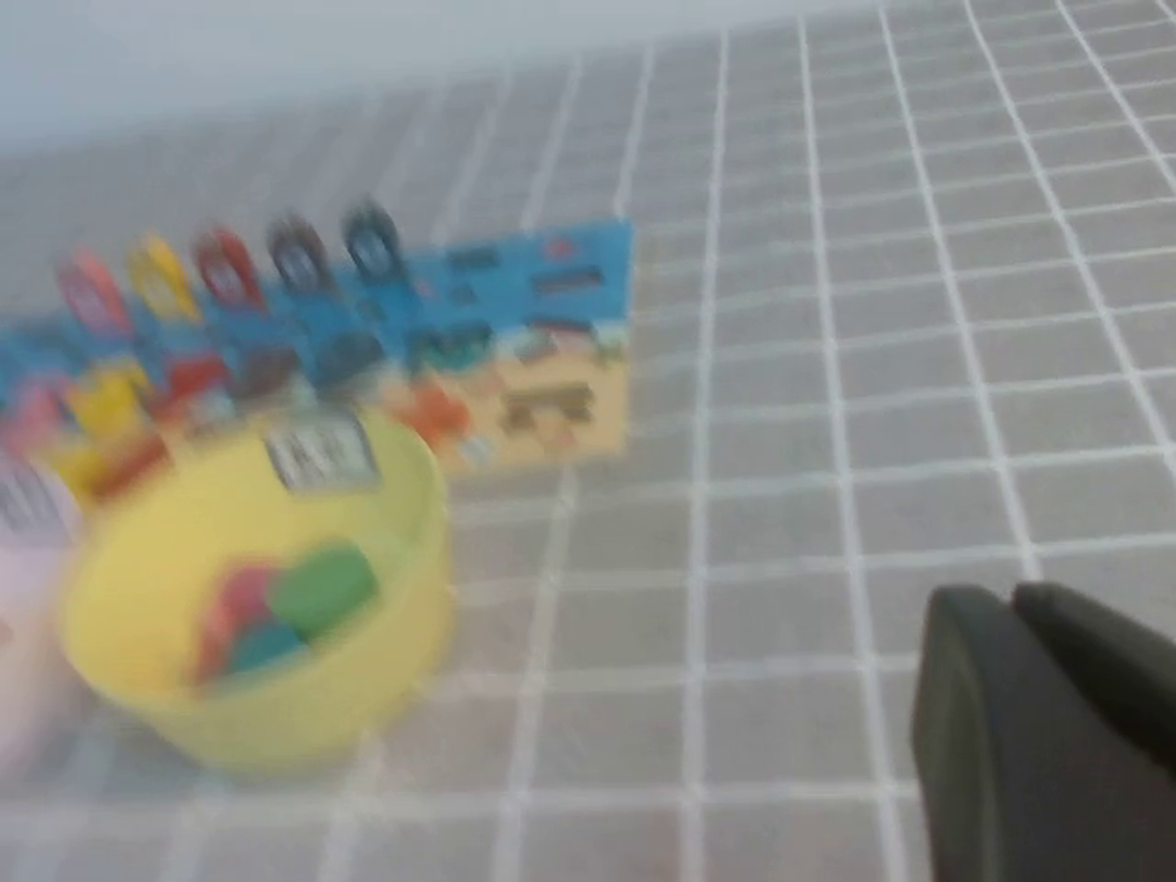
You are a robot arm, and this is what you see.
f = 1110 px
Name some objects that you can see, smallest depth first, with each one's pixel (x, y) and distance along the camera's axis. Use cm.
- green toy block: [329, 585], 34.1 cm
- pink toy: [245, 592], 36.6 cm
- yellow bowl: [142, 581], 36.6 cm
- blue puzzle board: [456, 309], 49.7 cm
- pink toy: [92, 294], 56.0 cm

